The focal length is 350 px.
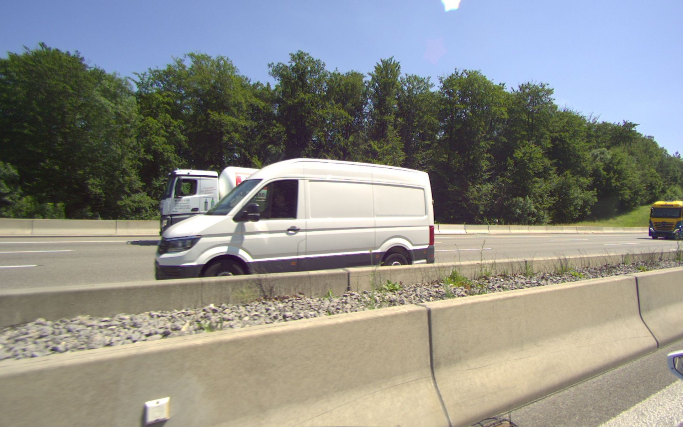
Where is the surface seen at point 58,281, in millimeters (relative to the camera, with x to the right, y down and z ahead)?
(-5471, 1214, 6713)

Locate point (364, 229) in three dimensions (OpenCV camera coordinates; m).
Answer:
(0.42, 0.26, 7.27)

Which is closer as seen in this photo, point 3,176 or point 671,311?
point 671,311

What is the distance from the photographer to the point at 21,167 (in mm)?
41037

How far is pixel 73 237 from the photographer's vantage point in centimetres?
1561

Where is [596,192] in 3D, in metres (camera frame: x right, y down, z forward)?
(52.39, -4.69, 72.84)

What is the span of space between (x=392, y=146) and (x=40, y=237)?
5512 cm

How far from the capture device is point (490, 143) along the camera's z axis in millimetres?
75990

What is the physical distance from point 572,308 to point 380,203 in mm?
4433

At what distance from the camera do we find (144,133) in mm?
47903

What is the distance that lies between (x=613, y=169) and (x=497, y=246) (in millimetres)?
74594

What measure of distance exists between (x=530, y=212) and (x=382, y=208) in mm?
62146

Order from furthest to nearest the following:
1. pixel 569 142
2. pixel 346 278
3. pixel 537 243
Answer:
pixel 569 142 > pixel 537 243 > pixel 346 278

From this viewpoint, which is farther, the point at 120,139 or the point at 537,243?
the point at 120,139

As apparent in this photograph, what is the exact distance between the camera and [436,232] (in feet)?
27.2

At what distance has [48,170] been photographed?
41.3 metres

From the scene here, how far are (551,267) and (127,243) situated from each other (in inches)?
560

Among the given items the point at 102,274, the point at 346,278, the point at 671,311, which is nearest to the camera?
the point at 346,278

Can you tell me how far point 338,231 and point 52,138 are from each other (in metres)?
48.2

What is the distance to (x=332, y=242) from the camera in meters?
6.92

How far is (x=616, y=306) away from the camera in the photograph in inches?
164

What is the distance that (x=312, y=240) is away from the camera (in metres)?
6.72

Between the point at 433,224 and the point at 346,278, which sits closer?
the point at 346,278
